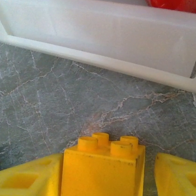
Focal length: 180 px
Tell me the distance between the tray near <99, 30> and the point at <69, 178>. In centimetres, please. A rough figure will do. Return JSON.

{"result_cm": 6}

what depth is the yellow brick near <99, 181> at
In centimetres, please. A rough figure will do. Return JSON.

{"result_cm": 7}

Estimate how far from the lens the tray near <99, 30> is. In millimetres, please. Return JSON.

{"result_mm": 68}

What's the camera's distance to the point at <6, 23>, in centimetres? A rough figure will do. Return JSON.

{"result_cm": 9}

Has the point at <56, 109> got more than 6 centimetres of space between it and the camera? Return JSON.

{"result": true}

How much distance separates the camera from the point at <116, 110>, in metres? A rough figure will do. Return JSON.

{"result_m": 0.11}

